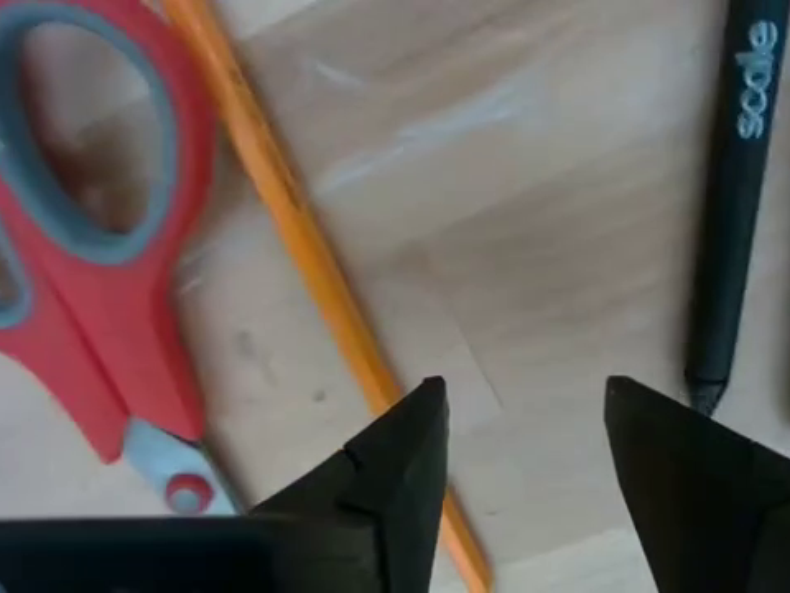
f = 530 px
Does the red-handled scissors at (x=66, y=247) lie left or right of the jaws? Left
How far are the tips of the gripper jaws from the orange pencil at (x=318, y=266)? Approx. 4.8 cm
